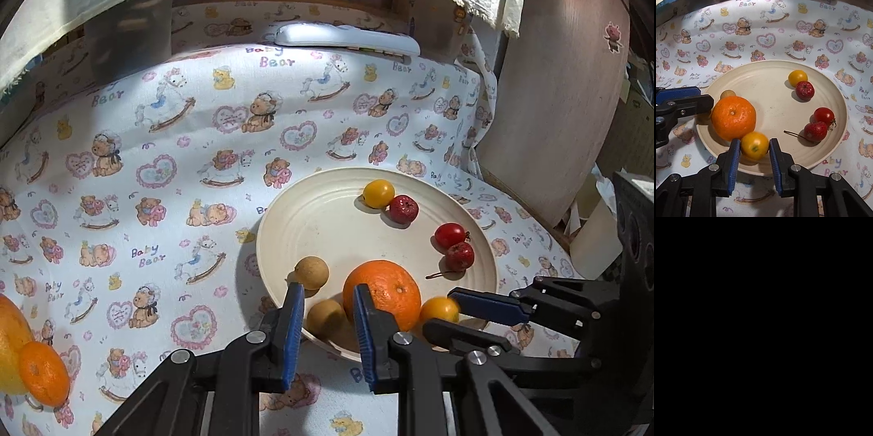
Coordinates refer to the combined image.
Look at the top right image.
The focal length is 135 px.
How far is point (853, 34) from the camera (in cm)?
16.6
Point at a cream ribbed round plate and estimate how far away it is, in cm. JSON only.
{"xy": [831, 91], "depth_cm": 17.2}
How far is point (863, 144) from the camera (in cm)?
13.3
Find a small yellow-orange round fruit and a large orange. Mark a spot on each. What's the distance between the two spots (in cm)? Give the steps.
Small yellow-orange round fruit: pixel (754, 146), depth: about 11.1 cm
Large orange: pixel (733, 117), depth: about 13.1 cm
Gap in the image plane: about 3.1 cm
Depth gap = 13.1 - 11.1 = 2.0 cm
Total distance = sqrt(gap in the image plane^2 + depth gap^2) = sqrt(3.1^2 + 2.0^2) = 3.7 cm
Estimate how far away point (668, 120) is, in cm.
8.3
